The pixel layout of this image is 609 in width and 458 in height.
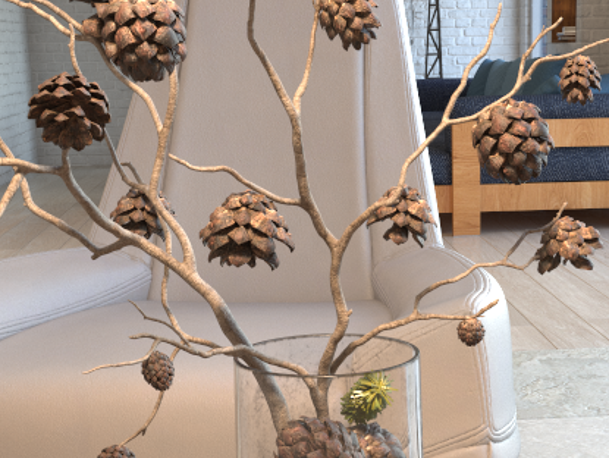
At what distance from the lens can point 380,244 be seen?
7.50 feet

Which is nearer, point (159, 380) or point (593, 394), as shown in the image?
point (159, 380)

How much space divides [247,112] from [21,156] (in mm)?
7657

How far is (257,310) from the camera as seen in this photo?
2.15 metres

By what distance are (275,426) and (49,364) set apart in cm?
113

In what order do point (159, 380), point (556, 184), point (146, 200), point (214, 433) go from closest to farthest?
point (159, 380), point (146, 200), point (214, 433), point (556, 184)

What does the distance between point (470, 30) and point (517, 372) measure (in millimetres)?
7474

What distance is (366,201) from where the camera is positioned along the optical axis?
2315 millimetres

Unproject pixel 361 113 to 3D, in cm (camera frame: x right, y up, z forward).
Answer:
(11, 21, 235)

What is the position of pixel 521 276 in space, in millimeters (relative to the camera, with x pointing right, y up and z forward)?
(835, -183, 4879)

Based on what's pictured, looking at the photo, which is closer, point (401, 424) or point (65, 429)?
point (401, 424)

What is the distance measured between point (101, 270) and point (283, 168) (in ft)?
1.24

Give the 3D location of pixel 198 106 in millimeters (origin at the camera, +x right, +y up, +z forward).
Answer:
(-193, 224, 2435)

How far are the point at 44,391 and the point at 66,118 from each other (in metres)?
1.15

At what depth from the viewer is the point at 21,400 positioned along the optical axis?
177 cm

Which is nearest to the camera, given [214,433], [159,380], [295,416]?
[159,380]

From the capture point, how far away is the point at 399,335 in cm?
165

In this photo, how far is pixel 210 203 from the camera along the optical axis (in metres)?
2.40

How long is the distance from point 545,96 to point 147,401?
4.57 metres

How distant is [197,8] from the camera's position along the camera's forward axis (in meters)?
2.49

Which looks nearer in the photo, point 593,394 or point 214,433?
point 214,433

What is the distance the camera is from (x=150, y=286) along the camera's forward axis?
7.85 ft

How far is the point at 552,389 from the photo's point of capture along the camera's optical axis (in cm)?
321
